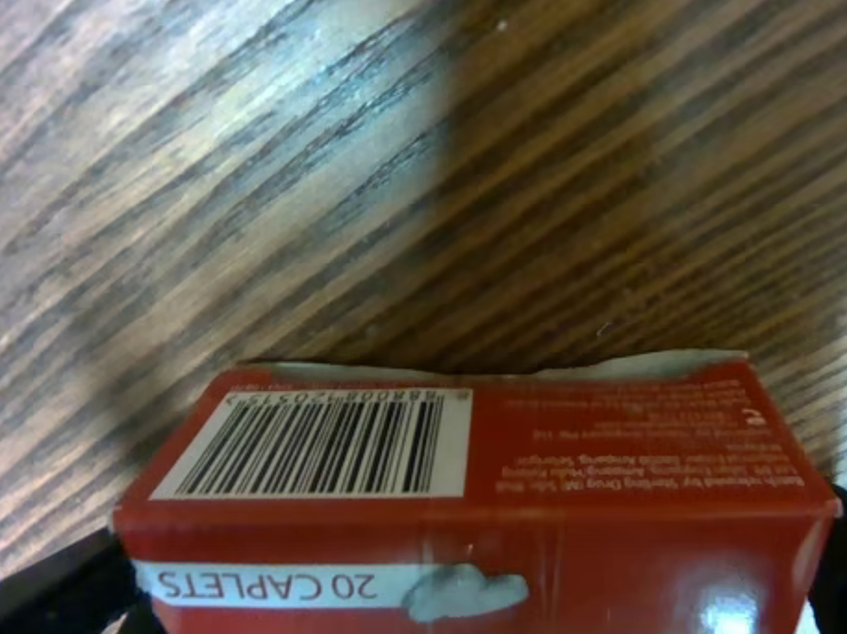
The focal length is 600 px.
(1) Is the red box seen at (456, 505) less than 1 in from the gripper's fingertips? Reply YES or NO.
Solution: NO.
